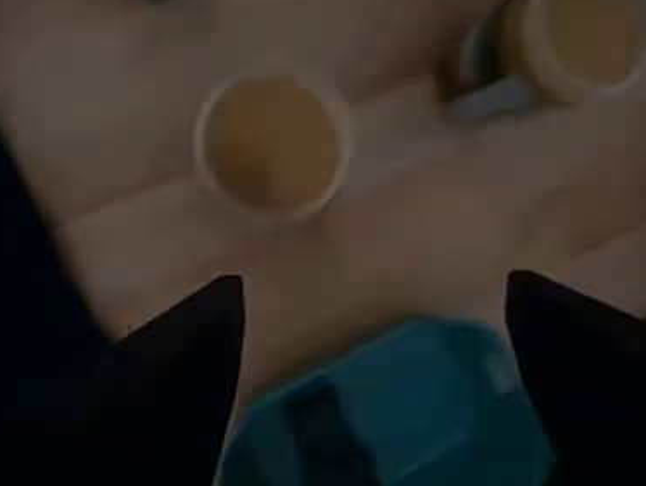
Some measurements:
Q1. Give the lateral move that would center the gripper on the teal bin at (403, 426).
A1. Right by 1.4 inches.

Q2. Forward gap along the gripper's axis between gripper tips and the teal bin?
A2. 6.5 inches.

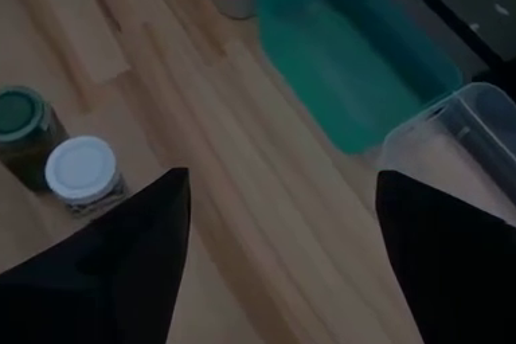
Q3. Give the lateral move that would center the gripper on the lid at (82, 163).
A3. Left by 4.7 inches.

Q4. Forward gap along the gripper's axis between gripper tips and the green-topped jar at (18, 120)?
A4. 7.1 inches.

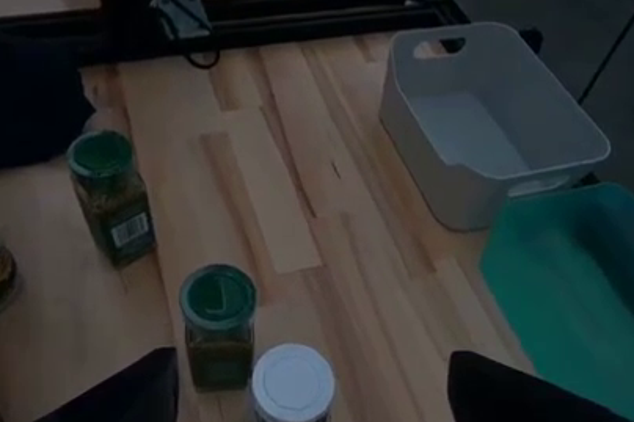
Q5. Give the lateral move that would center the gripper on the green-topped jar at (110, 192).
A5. Left by 4.9 inches.

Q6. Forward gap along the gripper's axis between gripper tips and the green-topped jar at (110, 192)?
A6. 10.1 inches.

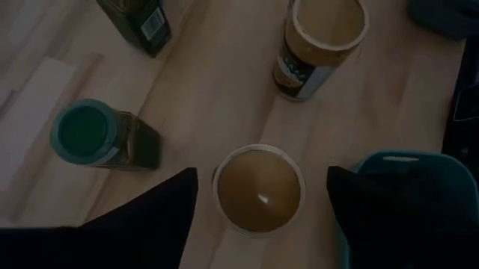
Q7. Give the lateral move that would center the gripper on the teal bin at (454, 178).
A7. Right by 7.1 inches.

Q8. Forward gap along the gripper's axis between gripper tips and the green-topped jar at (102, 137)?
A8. 2.1 inches.

